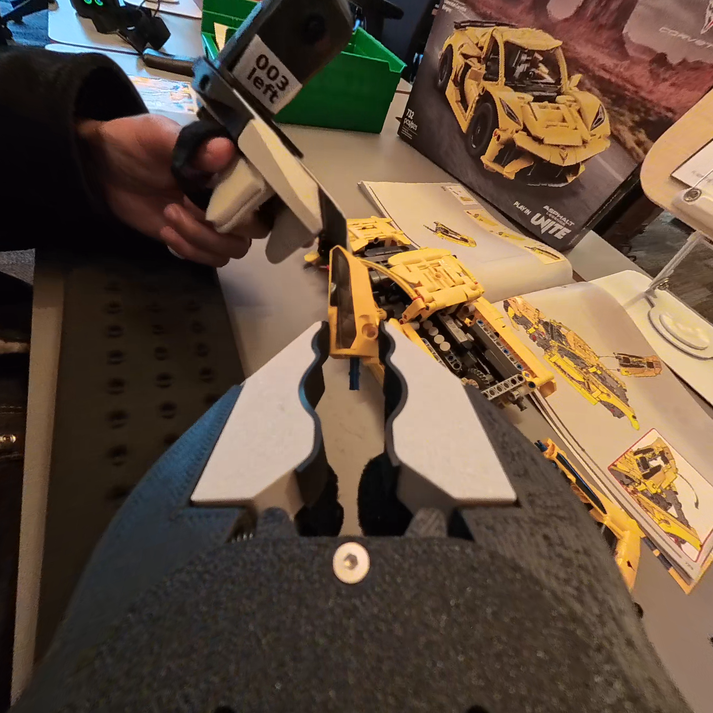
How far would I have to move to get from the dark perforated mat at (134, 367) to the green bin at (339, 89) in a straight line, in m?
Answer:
Straight line: 0.545 metres.
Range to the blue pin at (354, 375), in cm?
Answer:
It's roughly 14.6 centimetres from the lens.
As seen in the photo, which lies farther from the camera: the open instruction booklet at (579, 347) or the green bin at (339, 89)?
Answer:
My answer is the green bin.
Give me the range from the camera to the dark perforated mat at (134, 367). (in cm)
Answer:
18.4 centimetres, roughly.
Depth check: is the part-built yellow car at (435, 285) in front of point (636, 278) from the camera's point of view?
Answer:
yes
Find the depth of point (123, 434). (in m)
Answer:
That's 0.161 metres.
